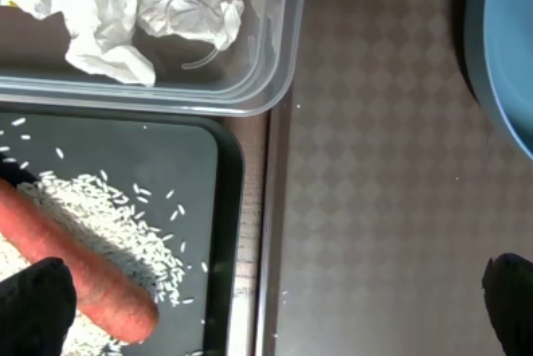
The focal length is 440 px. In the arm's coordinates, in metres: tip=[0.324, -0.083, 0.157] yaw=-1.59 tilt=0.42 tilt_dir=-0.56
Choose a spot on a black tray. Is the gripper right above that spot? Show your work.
Black tray: pixel (208, 172)
Spot straight below the gripper: (211, 156)
Gap right in the image ≈ -0.002 m
Gap up in the image ≈ -0.010 m
Image right, in the arm's axes = (cos(yaw), sin(yaw)) = (cos(-1.59), sin(-1.59)) = (-0.019, -1.000)
Image up, in the arm's axes = (-sin(yaw), cos(yaw)) = (1.000, -0.019)
Move = gap right × image right + gap up × image up = -0.002 × (-0.019, -1.000) + (-0.010) × (1.000, -0.019) = (-0.010, 0.002) m
New position = tip + move = (0.324, -0.083) + (-0.010, 0.002) = (0.314, -0.081) m
Length of the move = √((-0.010)² + 0.002²) = 0.010 m
Lined up (within 0.02 m)? 0.010 < 0.02, so yes
